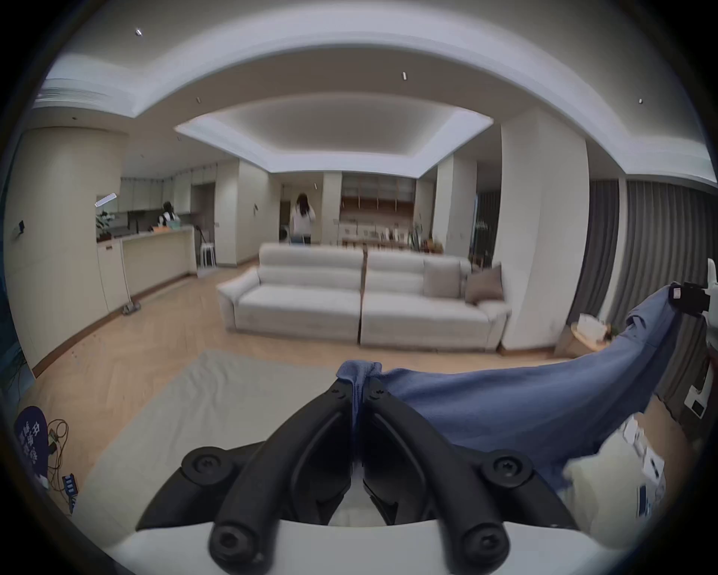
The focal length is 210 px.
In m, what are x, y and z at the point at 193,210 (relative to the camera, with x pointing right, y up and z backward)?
(-3.927, 1.855, -3.792)

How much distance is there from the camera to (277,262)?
2180 millimetres

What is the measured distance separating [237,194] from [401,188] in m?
3.82

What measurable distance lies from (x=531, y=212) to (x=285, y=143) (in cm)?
432.2

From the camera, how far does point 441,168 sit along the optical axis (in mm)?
3437

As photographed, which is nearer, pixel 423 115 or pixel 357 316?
pixel 357 316

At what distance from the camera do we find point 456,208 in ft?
10.29

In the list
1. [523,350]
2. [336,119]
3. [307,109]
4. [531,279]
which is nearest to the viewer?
[531,279]

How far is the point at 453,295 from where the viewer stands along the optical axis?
1.99 m

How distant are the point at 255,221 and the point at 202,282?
226.8 centimetres

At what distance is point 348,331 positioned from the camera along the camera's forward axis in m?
1.74

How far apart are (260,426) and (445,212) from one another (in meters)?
3.75

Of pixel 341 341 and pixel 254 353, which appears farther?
pixel 341 341

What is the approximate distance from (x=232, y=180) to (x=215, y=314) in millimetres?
3144

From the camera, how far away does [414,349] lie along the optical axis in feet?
5.66

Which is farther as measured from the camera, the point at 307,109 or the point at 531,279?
the point at 307,109

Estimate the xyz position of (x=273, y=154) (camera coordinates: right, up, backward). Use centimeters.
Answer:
(-201.3, 314.6, -406.0)

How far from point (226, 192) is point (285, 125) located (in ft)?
6.51

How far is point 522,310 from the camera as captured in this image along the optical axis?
4.801ft

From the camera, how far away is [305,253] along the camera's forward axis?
217.4 centimetres

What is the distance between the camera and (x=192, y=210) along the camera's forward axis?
376.5 centimetres

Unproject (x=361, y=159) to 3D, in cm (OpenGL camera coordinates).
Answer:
(5.9, 308.4, -448.4)

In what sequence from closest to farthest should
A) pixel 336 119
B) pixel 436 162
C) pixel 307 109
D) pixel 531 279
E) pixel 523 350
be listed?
pixel 531 279, pixel 523 350, pixel 307 109, pixel 336 119, pixel 436 162
